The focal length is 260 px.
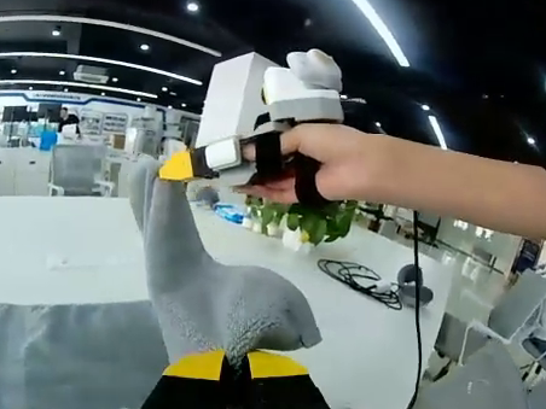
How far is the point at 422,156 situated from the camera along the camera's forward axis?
0.167 meters

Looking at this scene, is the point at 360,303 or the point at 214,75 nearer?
the point at 360,303

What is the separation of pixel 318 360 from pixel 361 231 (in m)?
1.467

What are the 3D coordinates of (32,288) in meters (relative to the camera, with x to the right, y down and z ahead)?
(-0.413, 0.133, 0.277)

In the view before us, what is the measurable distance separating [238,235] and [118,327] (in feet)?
2.030

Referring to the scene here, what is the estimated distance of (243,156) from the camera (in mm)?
218

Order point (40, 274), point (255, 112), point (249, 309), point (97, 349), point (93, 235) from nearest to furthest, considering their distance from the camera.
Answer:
point (249, 309) → point (97, 349) → point (40, 274) → point (93, 235) → point (255, 112)

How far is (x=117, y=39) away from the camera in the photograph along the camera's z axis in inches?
126.85

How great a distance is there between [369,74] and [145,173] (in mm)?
4083

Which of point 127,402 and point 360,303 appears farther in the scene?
point 360,303

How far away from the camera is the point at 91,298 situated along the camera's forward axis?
13.09 inches

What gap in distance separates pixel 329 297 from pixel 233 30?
3.747 metres

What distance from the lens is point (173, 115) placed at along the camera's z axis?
5.815 m

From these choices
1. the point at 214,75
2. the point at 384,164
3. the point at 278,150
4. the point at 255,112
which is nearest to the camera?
the point at 384,164

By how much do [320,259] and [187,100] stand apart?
6.091 m

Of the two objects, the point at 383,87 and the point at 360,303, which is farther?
the point at 383,87

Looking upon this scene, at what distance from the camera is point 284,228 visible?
0.945 metres

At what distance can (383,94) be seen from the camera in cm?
382.9

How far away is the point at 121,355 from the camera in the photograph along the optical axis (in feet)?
0.817

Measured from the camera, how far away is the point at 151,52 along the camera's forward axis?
3825mm

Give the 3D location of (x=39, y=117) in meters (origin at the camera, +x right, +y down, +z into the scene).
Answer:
(-4.682, -2.036, 3.412)

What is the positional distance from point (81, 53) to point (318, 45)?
4.449 m

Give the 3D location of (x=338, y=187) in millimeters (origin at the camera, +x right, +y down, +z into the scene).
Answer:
(52, -14, 198)
